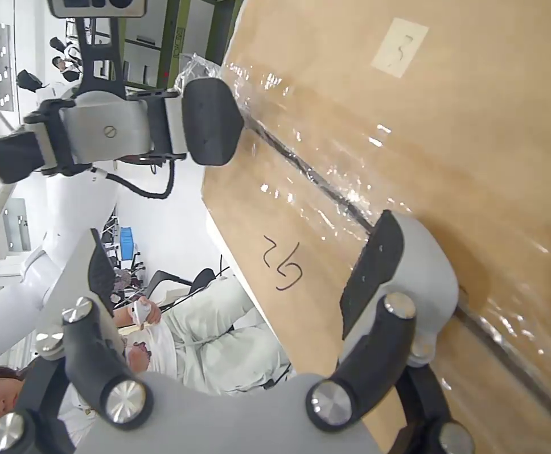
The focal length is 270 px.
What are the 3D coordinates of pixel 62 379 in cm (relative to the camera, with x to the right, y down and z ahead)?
(-5.9, 4.3, 6.8)

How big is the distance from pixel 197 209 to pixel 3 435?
7.567 feet

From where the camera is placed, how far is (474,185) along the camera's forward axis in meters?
0.095

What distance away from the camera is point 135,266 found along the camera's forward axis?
392.3cm

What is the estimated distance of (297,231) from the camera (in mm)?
174

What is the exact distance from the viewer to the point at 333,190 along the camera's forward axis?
0.146 m

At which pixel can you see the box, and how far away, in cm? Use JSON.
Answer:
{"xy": [456, 124], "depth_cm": 9.7}

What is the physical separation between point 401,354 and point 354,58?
0.125 m

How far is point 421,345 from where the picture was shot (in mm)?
79

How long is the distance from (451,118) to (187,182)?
2532mm

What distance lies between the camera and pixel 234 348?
2.739ft

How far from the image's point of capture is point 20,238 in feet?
16.641

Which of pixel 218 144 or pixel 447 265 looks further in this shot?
pixel 218 144

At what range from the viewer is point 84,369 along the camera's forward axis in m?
0.059

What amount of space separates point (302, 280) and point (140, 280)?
4.242m

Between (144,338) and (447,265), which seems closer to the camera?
(447,265)

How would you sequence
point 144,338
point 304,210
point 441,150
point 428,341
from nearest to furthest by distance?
point 428,341 < point 441,150 < point 304,210 < point 144,338

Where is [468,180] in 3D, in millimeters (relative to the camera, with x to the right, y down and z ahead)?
(65, -16, 96)
